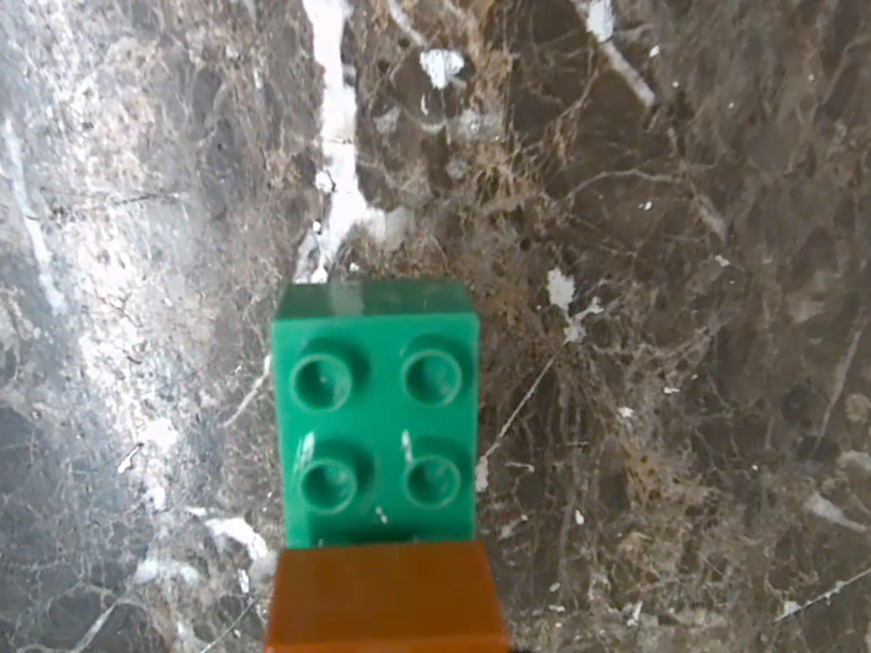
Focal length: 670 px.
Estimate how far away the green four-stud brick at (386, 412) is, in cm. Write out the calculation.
True size ≈ 3.0 cm
Edge pixels: (277, 417), (477, 409)
Apparent size = √((477 - 277)² + (417 - 409)²) = 200 px
Depth = focal length × true size / apparent size = 670 × 3.0 / 200 = 10.1 cm
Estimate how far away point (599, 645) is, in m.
0.216
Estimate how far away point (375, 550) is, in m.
0.099
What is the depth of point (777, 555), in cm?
20.9
